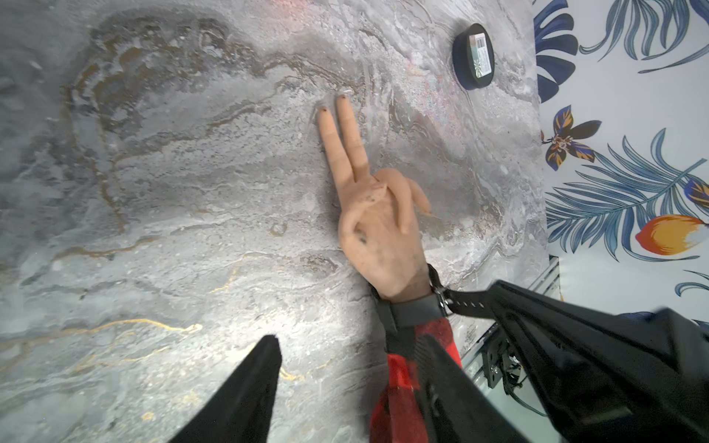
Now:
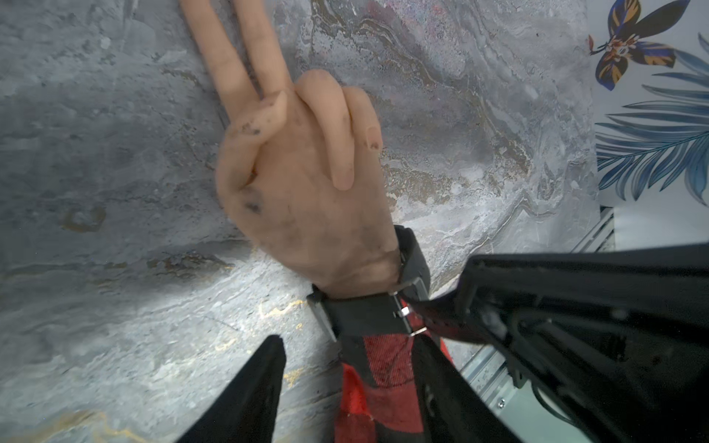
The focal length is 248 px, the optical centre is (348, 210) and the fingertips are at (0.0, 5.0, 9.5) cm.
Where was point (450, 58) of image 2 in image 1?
[457, 147]
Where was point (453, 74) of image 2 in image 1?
[458, 156]
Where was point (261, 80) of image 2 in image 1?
[358, 171]
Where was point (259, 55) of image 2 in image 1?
[356, 157]
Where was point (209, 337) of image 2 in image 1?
[321, 310]
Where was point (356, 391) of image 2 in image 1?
[399, 371]
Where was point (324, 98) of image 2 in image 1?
[400, 185]
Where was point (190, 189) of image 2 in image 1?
[324, 217]
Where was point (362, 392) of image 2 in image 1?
[404, 372]
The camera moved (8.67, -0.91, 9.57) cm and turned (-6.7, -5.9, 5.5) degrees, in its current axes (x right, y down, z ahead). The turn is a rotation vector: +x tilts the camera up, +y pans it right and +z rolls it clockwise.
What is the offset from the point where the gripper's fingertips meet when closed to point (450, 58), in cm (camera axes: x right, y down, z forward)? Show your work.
Match in image 1: (457, 147)
Lens distortion: small, but non-square pixels can throw off triangulation
Depth: about 23.3 cm
Right of the camera: about 9.6 cm
Down from the camera: about -13.3 cm
From the fingertips = (right, down, depth) - fingertips = (9.6, -13.3, 23.3) - (0.0, 5.0, 9.5) = (9.6, -18.3, 13.8) cm
Between the fingers? no
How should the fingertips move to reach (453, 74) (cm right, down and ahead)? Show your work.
Match in image 1: (458, 156)
Lens distortion: small
Without the rotation = (458, 156) rotated by (6.7, 5.9, -5.5) degrees = (487, 108)
Shift in x = 487 - 453 = 34 px
Pixels from centre = 487 - 348 = 139 px
Depth = (focal length * move right - pixels from centre * move ahead) / shift = (248 * 8.67 - 139 * 9.57) / 34 = (2150.16 - 1330.23) / 34 = 819.93 / 34 = 24.1 cm
Right of the camera: about 10.2 cm
Down from the camera: about -12.4 cm
From the fingertips = (right, down, depth) - fingertips = (10.2, -12.4, 24.1) - (0.0, 5.0, 9.5) = (10.2, -17.4, 14.6) cm
Between the fingers? no
